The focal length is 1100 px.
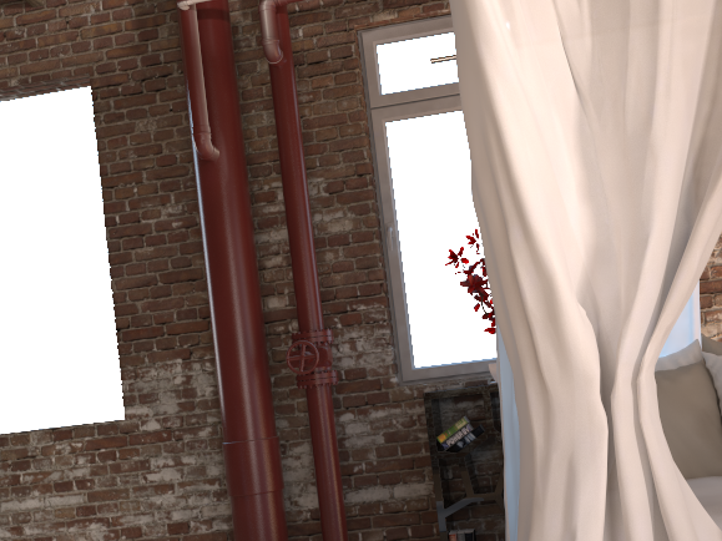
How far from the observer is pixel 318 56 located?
5.55 m

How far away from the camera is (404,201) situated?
18.1 feet

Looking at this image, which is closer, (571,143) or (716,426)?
(571,143)

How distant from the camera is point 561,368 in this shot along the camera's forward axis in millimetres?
1757

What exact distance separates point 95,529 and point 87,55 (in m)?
2.45

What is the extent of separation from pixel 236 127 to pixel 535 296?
3.76 meters

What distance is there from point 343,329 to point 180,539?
134 centimetres

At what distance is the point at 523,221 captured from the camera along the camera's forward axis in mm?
1763

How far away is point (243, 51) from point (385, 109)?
2.58 feet

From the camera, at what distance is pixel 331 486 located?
513 cm

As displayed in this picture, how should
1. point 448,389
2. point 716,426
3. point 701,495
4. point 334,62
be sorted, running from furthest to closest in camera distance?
point 334,62
point 448,389
point 716,426
point 701,495

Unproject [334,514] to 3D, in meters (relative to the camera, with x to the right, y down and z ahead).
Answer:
(-0.12, 1.14, 5.11)

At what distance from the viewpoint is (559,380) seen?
176 centimetres

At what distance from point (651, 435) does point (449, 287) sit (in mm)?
3698

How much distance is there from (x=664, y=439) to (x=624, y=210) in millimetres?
379

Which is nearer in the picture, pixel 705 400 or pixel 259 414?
pixel 705 400

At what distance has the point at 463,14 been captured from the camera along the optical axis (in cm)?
183

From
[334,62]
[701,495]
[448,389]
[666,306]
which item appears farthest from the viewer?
[334,62]

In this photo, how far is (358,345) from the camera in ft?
17.7

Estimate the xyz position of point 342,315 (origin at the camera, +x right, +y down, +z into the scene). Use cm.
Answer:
(-9, 23, 543)

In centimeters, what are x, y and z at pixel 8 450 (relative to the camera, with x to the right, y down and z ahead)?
(-183, 94, 570)

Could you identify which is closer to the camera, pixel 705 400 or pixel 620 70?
pixel 620 70

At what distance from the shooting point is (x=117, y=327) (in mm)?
5642
